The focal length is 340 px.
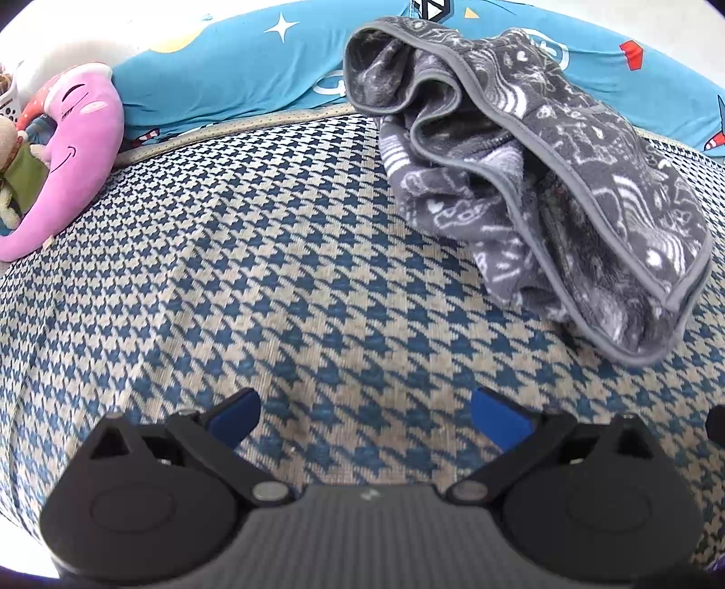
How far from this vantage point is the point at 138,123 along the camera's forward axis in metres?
0.398

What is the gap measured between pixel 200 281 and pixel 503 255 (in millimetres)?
217

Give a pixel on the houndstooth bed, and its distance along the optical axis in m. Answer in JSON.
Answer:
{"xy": [281, 281], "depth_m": 0.230}

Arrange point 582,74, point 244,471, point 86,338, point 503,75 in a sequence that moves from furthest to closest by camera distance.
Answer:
point 582,74, point 86,338, point 503,75, point 244,471

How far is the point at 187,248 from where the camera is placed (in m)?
0.260

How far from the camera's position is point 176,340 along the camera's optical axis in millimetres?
207

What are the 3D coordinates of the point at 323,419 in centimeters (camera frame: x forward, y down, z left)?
(17.3, 5.8, 2.5)

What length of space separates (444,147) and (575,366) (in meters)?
0.154

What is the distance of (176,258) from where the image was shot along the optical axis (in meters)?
0.256

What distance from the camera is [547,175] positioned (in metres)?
0.167

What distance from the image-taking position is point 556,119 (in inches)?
6.23

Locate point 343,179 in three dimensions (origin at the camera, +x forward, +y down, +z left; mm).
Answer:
(295, -122, 25)

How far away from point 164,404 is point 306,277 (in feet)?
0.429

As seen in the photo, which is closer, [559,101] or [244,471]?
[244,471]

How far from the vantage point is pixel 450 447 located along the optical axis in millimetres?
160

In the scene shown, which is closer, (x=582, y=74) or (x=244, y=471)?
(x=244, y=471)

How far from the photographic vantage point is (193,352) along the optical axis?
20.3cm

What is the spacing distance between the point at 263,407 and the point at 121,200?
1.189 ft
